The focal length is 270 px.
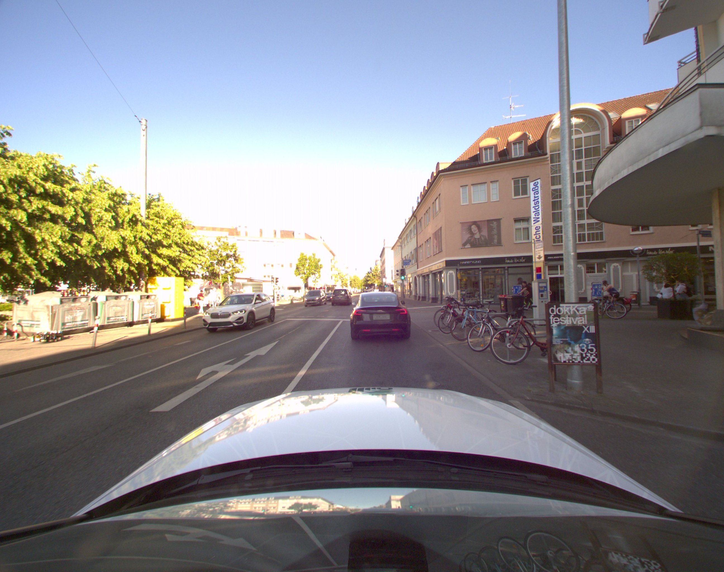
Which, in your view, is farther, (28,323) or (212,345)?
(28,323)

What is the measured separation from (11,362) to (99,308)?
4.99 metres

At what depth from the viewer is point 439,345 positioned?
7263 mm

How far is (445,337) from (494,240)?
16108mm

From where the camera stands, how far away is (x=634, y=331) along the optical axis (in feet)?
25.7

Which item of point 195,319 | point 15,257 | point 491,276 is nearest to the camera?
point 15,257

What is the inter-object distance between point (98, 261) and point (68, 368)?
817cm

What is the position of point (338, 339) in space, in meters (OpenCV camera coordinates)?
(-0.87, 1.67, 8.34)

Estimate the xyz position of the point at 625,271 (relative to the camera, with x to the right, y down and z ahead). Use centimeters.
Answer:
(1783, -89, 1870)

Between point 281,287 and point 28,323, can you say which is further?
point 281,287

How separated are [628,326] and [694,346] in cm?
363

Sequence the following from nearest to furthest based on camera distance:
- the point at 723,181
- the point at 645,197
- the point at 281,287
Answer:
the point at 723,181 → the point at 645,197 → the point at 281,287

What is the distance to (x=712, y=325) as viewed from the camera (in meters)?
6.00

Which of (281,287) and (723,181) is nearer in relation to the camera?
(723,181)

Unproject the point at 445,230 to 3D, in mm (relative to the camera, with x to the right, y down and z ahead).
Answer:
(6560, -4465, 22782)

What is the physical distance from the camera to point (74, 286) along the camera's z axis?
11.7 m

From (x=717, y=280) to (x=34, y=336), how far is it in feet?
64.4

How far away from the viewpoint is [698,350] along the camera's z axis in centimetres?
561

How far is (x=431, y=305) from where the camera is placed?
2296 centimetres

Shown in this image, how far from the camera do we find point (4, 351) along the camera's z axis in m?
7.71

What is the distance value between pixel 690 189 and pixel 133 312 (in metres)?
19.7

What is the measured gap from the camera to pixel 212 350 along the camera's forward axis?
7215 millimetres

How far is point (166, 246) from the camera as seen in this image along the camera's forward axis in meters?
15.8
